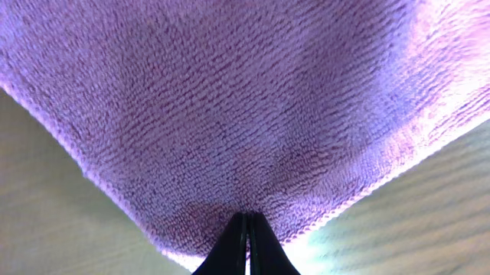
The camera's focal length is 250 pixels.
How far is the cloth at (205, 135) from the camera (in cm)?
8.6
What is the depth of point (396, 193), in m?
0.09
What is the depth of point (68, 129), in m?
0.08
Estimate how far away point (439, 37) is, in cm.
7.9
